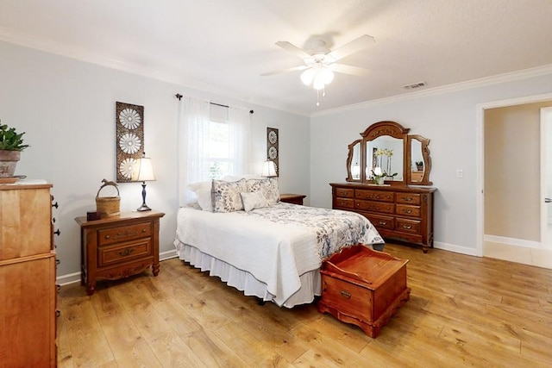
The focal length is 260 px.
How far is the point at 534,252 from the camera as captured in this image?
3801mm

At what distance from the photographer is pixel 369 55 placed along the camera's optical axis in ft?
9.37

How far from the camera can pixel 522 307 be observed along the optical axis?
2.33 metres

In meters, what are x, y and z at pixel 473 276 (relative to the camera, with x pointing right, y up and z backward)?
(2.24, -1.05, -3.01)

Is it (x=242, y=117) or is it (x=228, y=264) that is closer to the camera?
(x=228, y=264)

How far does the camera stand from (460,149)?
153 inches

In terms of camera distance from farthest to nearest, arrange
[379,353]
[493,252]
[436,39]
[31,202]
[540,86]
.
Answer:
[493,252], [540,86], [436,39], [379,353], [31,202]

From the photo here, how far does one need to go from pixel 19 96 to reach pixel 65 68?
497mm

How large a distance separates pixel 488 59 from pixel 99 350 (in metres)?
4.50

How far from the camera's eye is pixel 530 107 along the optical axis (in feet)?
13.1

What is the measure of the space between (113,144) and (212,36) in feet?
5.57

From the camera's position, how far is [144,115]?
3.29 metres

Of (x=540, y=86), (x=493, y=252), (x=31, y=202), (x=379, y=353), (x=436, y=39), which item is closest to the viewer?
(x=31, y=202)

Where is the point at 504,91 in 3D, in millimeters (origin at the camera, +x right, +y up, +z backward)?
(3002, 1214, -3482)

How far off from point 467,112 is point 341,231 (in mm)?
2813

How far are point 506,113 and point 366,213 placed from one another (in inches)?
106

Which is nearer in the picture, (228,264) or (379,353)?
(379,353)

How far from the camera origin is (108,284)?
109 inches

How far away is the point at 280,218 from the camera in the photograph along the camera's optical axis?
2807 mm

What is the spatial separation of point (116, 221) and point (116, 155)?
0.88 meters

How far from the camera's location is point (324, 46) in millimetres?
2488

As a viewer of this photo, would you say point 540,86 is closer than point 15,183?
No

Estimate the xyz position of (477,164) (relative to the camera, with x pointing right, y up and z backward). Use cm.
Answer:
(283, 28, -371)
